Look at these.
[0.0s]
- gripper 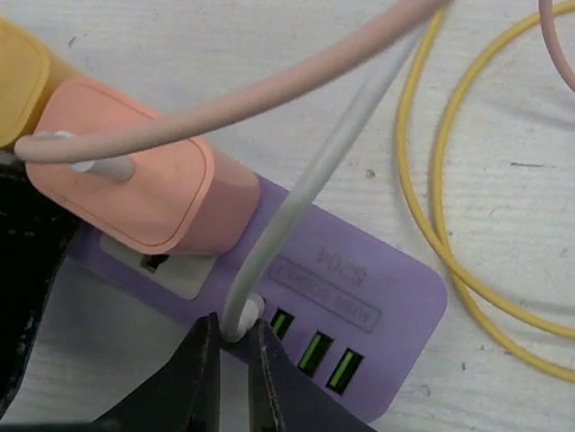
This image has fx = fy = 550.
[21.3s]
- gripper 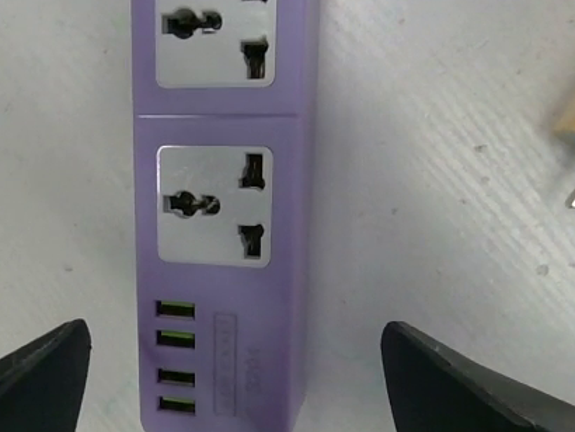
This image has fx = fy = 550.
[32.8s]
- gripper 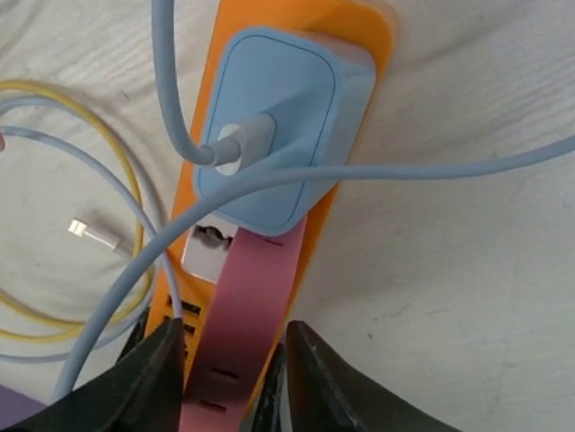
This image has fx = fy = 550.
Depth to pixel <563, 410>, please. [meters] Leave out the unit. 0.216
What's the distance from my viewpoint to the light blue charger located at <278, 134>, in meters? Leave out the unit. 0.127
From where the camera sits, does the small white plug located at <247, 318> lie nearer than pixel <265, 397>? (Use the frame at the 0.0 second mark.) No
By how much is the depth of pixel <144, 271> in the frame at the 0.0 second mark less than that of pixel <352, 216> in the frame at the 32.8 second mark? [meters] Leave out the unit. 0.048
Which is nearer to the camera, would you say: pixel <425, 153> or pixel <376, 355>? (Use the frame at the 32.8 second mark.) pixel <425, 153>
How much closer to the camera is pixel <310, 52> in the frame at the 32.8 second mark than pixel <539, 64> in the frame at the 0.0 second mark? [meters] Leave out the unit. 0.061
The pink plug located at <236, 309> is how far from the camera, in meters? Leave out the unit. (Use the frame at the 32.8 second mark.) 0.132
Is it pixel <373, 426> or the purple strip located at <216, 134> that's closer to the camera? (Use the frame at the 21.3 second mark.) purple strip located at <216, 134>
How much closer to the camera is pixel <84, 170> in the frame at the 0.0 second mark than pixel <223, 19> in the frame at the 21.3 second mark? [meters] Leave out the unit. 0.040
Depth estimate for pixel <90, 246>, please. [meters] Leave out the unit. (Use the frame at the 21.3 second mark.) 0.195
